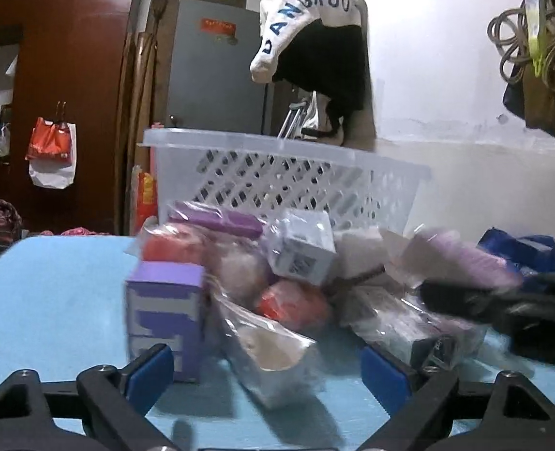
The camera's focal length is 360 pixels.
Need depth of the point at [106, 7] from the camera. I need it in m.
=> 1.89 meters
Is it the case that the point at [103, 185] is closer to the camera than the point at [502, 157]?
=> nope
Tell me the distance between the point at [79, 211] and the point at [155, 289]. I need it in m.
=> 2.35 meters
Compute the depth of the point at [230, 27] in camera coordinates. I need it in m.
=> 2.48 meters
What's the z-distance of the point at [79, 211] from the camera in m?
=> 2.14 meters
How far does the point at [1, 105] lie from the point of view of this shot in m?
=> 2.12 meters
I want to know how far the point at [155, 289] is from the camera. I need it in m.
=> 0.16 meters
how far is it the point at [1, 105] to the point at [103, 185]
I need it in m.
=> 1.27 meters
